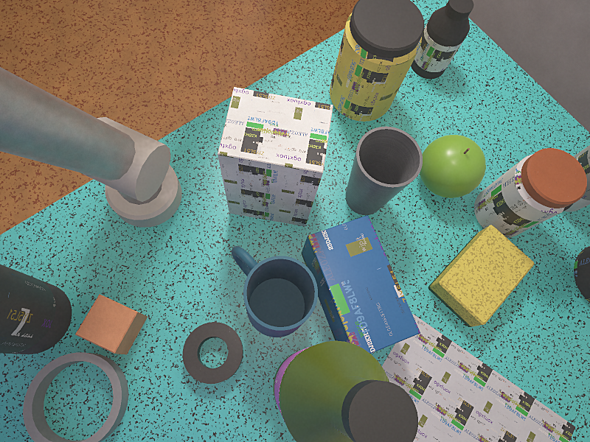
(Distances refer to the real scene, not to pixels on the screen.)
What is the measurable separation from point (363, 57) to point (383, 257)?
0.703 ft

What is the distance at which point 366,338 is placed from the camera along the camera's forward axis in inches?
16.35

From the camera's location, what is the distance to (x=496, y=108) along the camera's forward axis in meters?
0.60

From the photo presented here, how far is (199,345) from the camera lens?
455 millimetres

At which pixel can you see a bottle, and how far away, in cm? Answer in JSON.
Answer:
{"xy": [442, 38], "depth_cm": 53.8}

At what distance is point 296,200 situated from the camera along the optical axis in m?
0.45

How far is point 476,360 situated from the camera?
49.0 cm

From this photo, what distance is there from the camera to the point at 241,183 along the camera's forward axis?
429mm

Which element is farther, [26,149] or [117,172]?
[117,172]

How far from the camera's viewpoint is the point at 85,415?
1.454 feet

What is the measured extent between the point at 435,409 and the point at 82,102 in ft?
3.99

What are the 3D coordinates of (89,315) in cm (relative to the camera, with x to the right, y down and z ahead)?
(-20.5, 9.4, 43.2)

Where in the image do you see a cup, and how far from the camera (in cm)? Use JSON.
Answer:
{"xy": [384, 165], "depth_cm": 50.5}

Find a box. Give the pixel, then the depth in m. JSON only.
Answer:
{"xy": [273, 155], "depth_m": 0.380}

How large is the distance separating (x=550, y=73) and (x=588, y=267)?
420 mm

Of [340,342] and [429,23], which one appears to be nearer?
[340,342]

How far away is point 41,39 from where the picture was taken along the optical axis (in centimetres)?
130.1

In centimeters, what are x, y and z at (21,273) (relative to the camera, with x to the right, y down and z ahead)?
(-25.5, 4.9, 40.4)

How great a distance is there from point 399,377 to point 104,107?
3.708 feet

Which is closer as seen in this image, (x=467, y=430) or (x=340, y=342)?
(x=340, y=342)
